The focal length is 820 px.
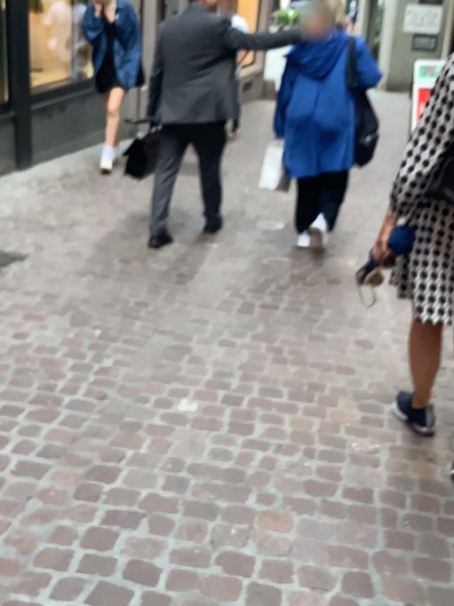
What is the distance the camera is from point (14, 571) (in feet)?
7.01

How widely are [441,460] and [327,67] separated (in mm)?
2694

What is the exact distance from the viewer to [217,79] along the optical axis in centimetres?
489

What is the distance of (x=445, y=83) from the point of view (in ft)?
7.77

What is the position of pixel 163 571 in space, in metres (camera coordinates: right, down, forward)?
(-0.16, 0.70, 2.18)

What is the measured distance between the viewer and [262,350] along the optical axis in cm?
369

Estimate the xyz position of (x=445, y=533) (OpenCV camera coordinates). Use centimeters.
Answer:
(65, 68, 247)

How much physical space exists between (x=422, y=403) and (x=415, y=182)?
2.96 feet

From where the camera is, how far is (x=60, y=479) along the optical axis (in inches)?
101

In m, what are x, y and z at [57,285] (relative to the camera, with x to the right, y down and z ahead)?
(-0.88, -0.09, 4.26)

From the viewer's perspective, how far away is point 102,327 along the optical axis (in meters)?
3.79

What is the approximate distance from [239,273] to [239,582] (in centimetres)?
276

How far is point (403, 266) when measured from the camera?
262cm

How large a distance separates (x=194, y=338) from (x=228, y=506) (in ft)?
4.47

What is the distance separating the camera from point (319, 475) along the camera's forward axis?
107 inches

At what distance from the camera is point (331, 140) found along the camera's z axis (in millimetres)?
4875
